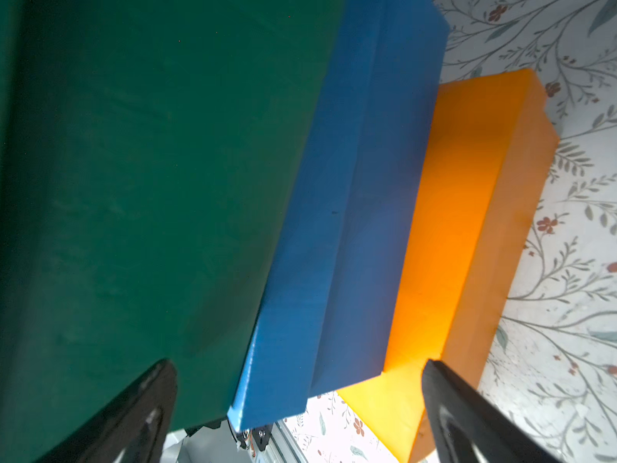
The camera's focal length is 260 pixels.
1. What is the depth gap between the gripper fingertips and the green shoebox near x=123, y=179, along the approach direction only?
1.4 cm
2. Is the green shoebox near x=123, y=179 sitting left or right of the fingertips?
Left
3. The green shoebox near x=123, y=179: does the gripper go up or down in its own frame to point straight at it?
Up
